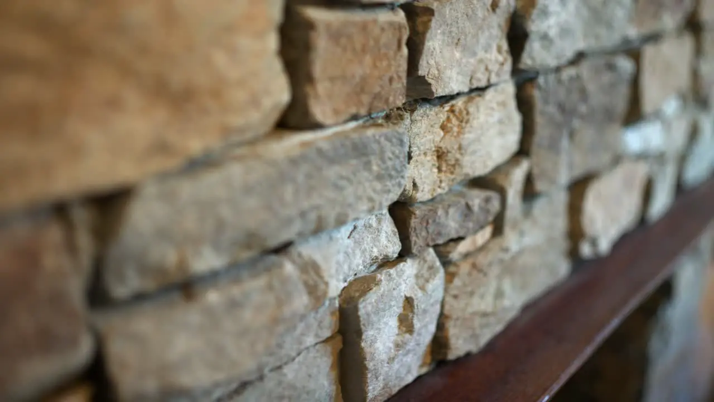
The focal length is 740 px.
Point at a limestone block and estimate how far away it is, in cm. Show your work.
Pixel: (249, 203)
Endpoints: (104, 259), (405, 147)
Size in pixels = sqrt((405 - 104)^2 + (259 - 147)^2) = 321 px
Actual size: about 24.0 cm
Distance = focal length * actual size / size in pixels = 740 * 24.0 / 321 = 55.3 cm
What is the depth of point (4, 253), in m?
0.45
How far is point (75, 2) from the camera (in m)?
0.45
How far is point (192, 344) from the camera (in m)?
0.54
